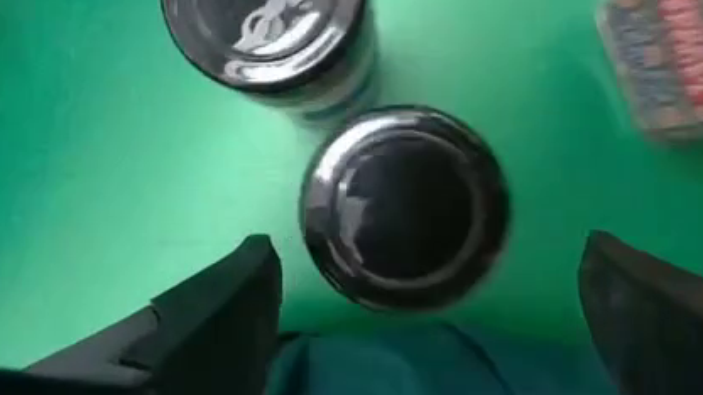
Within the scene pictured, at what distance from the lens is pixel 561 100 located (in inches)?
8.25

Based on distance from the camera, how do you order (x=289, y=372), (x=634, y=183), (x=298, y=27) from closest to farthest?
(x=298, y=27), (x=289, y=372), (x=634, y=183)

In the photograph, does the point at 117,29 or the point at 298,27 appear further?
the point at 117,29

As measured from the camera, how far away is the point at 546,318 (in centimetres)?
21.5

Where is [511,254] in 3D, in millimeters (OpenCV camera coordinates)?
(63, 22, 215)

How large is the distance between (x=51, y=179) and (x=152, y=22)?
7.6 centimetres

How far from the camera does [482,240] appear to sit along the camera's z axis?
0.363 ft

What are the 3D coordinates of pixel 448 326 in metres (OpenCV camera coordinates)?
(0.037, 0.049, 0.210)

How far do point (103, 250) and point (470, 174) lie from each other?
0.171 meters

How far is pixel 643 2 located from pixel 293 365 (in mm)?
168

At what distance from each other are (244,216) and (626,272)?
160 millimetres

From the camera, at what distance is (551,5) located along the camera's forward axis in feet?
0.681

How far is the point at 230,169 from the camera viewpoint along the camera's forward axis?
22.0 centimetres

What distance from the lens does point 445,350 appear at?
19.0 centimetres

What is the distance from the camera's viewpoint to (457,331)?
20.3 centimetres

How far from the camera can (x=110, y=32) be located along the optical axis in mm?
220

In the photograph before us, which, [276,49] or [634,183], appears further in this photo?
[634,183]

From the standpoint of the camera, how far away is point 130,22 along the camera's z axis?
0.721 ft

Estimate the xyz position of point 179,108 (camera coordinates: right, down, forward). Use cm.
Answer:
(-6.8, -3.6, 22.0)

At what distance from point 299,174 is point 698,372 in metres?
0.165

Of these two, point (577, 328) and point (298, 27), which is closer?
point (298, 27)

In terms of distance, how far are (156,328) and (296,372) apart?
0.127m

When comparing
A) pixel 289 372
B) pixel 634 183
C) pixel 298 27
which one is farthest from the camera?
pixel 634 183
